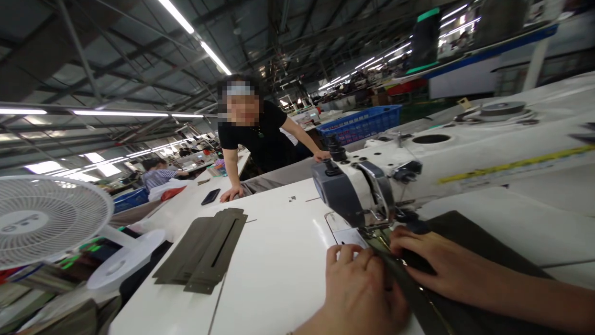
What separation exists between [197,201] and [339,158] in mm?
1003

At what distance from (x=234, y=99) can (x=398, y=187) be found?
2.358 feet

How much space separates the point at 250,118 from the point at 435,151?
66.1cm

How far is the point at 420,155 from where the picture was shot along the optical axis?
171mm

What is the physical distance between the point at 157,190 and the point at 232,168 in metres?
1.20

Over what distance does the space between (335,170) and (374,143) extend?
10.2cm

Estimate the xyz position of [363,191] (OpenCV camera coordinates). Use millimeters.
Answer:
(72, 35, 180)

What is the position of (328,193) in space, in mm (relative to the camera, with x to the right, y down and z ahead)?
(35, 40, 183)

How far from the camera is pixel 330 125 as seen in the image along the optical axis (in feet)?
5.75

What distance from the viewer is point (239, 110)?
2.066 feet

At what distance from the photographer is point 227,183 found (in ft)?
3.28

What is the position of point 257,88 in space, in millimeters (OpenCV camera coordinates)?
(-183, -473, 655)

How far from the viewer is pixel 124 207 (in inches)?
74.88

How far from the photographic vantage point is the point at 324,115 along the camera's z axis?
3.24 metres

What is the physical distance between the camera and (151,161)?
1694 millimetres

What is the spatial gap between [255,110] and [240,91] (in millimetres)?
117

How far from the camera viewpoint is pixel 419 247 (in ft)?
0.73

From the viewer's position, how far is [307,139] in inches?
34.85
